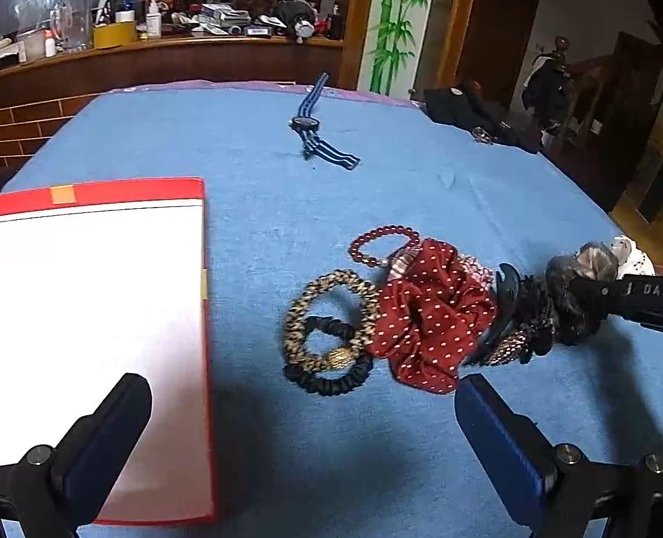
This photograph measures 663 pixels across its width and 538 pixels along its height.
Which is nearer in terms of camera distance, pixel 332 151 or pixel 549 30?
pixel 332 151

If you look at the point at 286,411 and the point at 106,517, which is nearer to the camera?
the point at 106,517

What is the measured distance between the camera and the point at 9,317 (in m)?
0.172

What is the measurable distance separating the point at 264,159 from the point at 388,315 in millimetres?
261

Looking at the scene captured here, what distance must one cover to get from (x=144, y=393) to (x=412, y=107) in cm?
69.6

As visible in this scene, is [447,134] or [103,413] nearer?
[103,413]

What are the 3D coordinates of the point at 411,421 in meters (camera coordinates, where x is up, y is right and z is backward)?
(-0.088, 0.048, -0.193)

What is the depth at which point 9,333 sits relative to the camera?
0.541 feet

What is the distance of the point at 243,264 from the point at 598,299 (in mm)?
275

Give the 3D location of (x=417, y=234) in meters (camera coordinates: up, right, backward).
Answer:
(0.032, 0.079, -0.322)

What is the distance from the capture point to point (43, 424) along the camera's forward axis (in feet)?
0.450

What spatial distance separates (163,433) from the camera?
15.8 cm

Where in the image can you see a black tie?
(331, 379)

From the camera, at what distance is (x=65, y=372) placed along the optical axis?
164 mm

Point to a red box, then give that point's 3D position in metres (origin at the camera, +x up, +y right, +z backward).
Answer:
(97, 190), at (0.070, -0.204, -0.263)

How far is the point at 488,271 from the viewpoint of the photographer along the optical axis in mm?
268

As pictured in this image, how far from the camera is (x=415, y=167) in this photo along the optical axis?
1.444 feet

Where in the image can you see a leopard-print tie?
(328,321)

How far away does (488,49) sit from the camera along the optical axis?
3575mm

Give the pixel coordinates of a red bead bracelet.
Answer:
(381, 245)

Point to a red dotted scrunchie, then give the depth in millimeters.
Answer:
(431,321), 200 millimeters

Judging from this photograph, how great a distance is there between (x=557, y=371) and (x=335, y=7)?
0.837 metres

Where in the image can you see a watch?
(308, 123)
